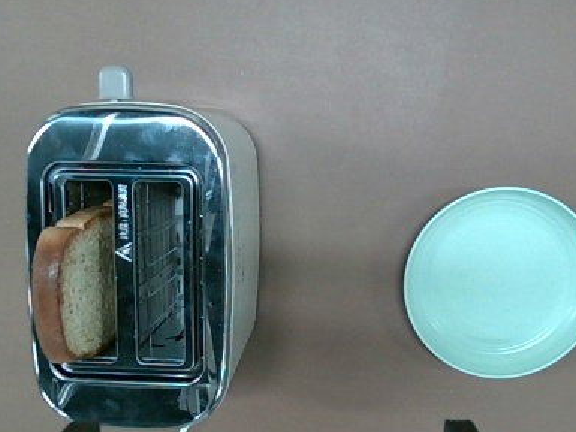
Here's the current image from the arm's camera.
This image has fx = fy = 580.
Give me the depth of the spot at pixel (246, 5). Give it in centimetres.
57.5

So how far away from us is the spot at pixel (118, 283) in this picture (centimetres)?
43.6

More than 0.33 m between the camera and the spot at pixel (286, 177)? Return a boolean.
True

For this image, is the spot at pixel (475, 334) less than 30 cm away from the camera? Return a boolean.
False

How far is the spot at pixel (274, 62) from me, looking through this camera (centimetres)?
58.1

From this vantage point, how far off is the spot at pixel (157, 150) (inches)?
16.4

